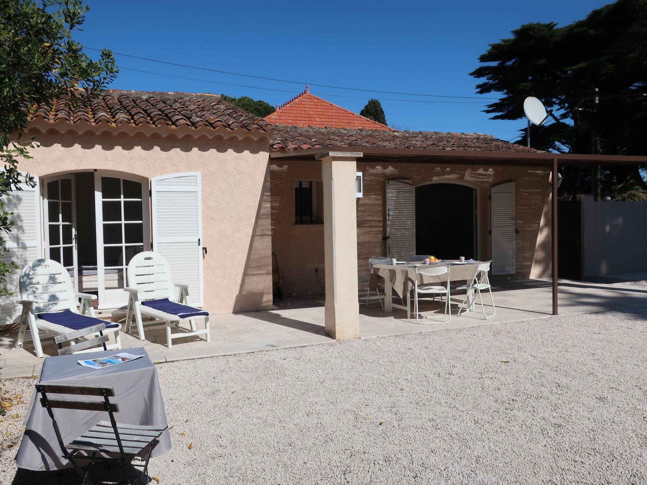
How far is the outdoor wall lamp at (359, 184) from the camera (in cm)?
687.9
